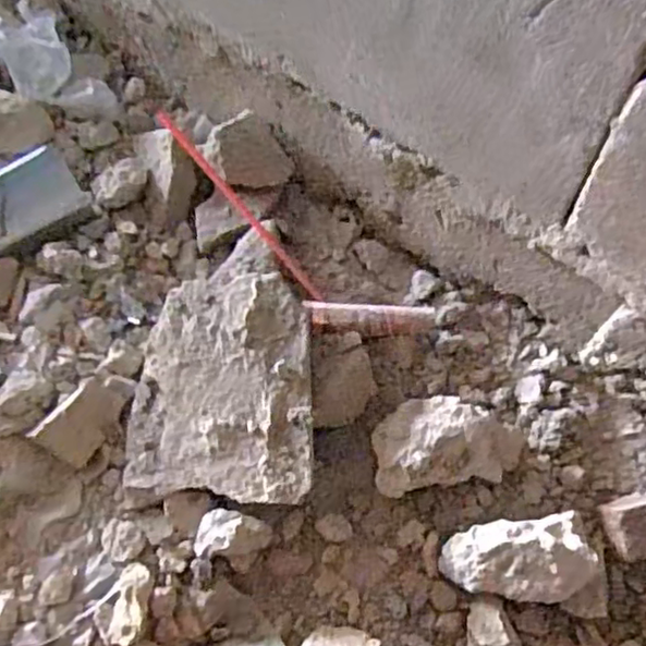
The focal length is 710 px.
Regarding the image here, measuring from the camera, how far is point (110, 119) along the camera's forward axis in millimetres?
732

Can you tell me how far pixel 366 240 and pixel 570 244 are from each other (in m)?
0.221

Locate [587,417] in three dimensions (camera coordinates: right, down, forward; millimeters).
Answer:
(237, 85, 619)

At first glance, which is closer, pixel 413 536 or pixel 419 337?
pixel 413 536

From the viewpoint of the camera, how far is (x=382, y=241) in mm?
683

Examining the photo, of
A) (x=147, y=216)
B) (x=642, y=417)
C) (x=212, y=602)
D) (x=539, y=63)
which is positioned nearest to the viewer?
(x=539, y=63)

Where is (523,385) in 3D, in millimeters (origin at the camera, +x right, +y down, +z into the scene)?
(181, 56, 627)

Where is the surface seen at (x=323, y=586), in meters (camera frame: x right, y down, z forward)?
(0.000, 0.215, 0.559)

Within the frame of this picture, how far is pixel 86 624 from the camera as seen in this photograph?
1.763 ft

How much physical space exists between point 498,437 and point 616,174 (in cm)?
23.7

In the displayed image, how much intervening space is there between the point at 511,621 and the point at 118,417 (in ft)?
1.189

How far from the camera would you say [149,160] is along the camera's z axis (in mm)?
692

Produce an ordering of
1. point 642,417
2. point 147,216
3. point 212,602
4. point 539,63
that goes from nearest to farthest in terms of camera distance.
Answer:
1. point 539,63
2. point 212,602
3. point 642,417
4. point 147,216

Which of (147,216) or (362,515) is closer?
(362,515)

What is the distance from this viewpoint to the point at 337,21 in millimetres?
515

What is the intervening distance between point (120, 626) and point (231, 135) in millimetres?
427

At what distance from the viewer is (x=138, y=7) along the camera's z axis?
0.661 m

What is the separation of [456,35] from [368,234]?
0.253 metres

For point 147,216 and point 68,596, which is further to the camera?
point 147,216

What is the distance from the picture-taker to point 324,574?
1.846ft

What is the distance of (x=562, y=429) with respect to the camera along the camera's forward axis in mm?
609

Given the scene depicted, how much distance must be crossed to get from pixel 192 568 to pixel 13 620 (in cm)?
14.2

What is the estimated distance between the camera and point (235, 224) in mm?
669
